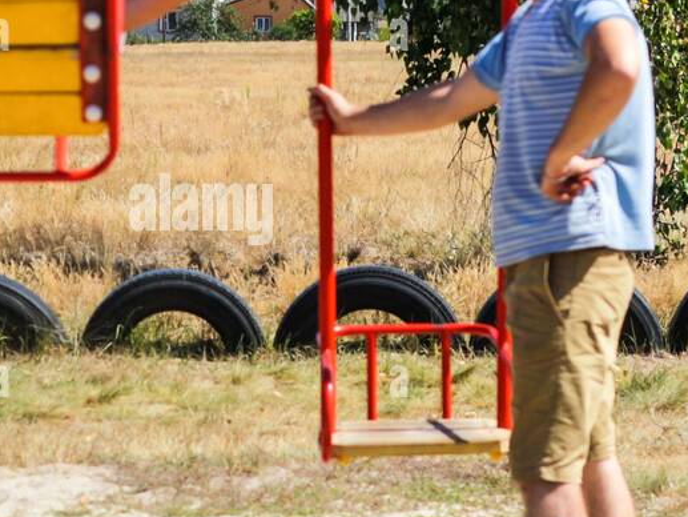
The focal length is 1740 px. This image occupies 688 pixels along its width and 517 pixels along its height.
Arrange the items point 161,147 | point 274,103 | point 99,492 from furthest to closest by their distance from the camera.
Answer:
1. point 274,103
2. point 161,147
3. point 99,492

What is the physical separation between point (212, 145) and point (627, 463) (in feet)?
39.5

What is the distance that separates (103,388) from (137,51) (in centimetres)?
4728

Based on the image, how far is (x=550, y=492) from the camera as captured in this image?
13.7 feet

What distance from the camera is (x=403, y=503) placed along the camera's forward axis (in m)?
6.36

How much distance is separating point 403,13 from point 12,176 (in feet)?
20.4

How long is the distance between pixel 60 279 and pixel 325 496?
4.29 meters

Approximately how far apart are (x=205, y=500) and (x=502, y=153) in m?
2.48

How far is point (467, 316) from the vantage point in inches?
377

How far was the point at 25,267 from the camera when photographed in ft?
36.2

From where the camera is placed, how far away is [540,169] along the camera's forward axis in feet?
13.6

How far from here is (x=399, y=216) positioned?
499 inches

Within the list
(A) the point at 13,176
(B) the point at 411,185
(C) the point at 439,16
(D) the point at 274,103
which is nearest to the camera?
(A) the point at 13,176

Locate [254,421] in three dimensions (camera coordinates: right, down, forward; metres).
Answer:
(-0.38, 0.70, 7.43)

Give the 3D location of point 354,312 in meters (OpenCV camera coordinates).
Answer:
(0.05, 0.28, 8.99)

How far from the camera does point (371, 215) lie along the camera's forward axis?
12.7 metres

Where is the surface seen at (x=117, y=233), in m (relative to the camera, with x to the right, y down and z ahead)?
(-1.56, -0.17, 11.89)

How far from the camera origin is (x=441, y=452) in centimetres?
463

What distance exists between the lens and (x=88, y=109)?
4.11m

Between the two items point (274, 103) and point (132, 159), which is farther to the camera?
point (274, 103)

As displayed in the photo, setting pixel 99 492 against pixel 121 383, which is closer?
pixel 99 492

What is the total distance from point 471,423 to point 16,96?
1635 mm

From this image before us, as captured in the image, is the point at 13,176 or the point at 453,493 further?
the point at 453,493
